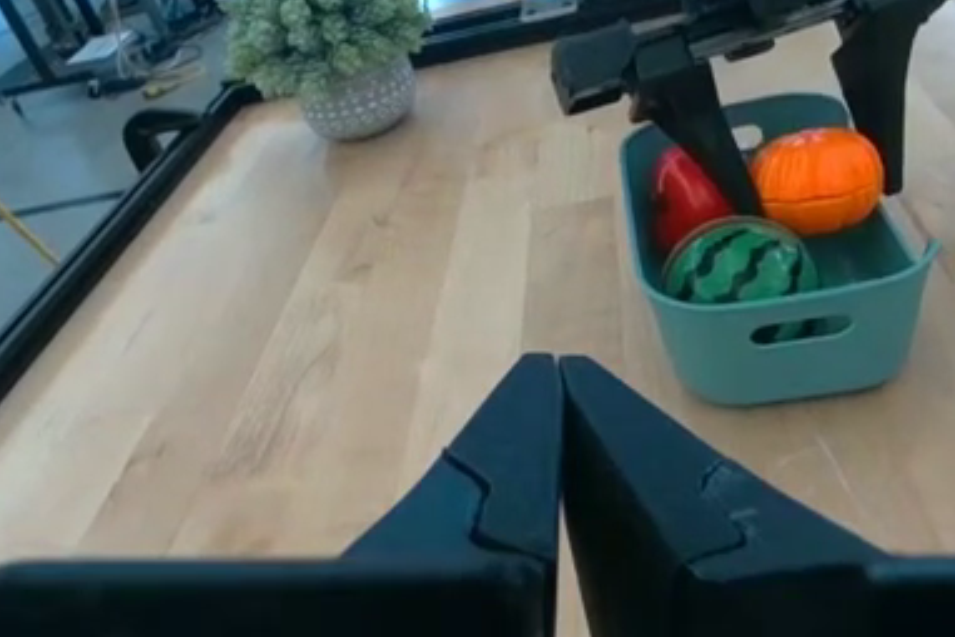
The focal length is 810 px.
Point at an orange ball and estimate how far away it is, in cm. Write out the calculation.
Pixel: (818, 169)
Edge pixels: (762, 199), (879, 161)
Apparent size = √((879 − 762)² + (199 − 161)²) = 123 px
Actual size ≈ 4.6 cm
Depth = focal length × actual size / apparent size = 810 × 4.6 / 123 = 30.3 cm
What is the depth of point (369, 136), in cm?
62.0
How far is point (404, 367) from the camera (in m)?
0.389
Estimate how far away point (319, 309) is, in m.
0.447
